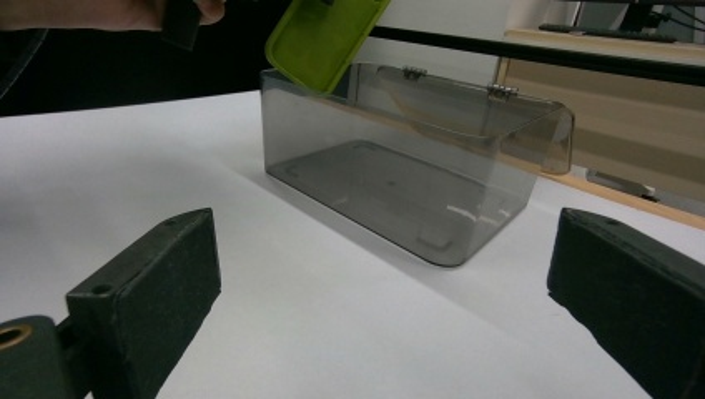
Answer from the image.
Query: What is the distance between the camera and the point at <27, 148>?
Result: 14.7 inches, roughly.
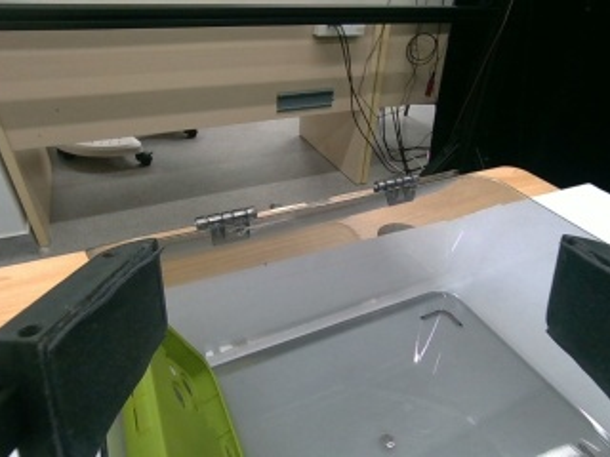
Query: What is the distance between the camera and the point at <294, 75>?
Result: 53.5 inches, roughly.
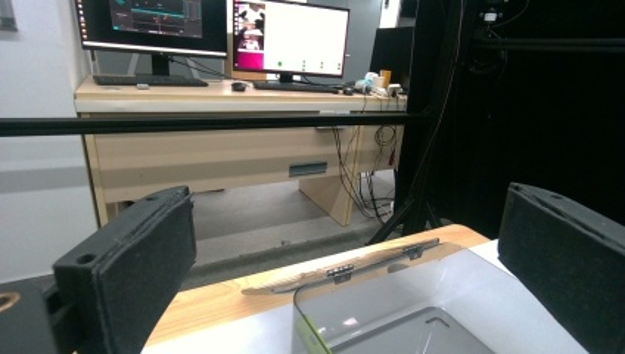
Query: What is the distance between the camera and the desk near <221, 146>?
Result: 54.0 inches, roughly.
